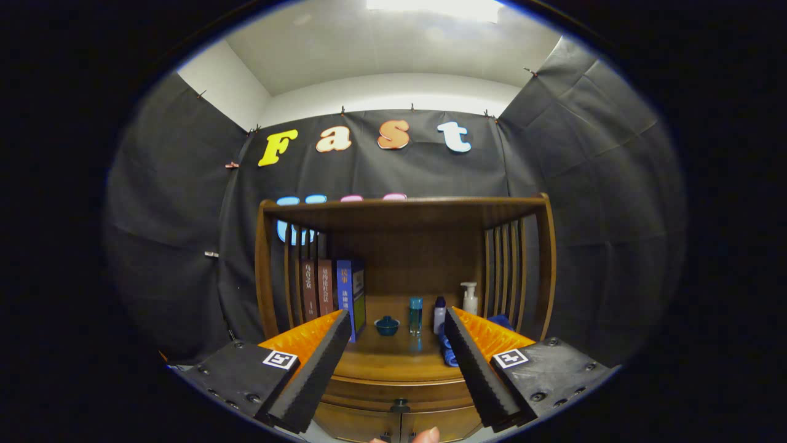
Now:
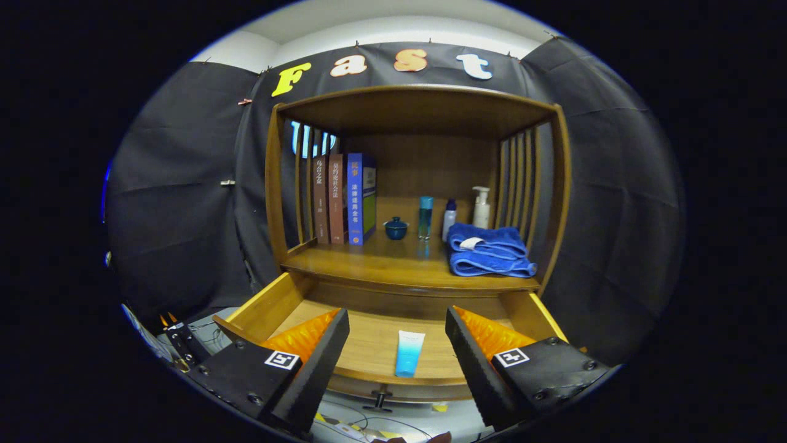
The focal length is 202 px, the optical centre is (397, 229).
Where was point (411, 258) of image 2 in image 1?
[404, 354]
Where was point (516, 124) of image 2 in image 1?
[501, 217]
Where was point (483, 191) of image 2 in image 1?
[471, 286]
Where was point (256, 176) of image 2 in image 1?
[241, 255]
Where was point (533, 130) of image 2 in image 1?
[518, 222]
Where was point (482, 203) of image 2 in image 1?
[471, 297]
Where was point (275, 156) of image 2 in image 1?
[264, 263]
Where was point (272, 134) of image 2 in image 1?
[260, 238]
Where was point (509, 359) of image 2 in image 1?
on the gripper
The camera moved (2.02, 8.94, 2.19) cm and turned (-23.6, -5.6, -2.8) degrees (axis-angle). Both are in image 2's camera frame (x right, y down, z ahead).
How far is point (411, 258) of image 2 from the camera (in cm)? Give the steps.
In image 1: (404, 354)
Lens distortion: too large to triangulate
Depth ≈ 45.9 cm
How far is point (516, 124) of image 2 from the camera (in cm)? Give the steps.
In image 1: (501, 217)
Lens distortion: too large to triangulate
Depth ≈ 33.6 cm
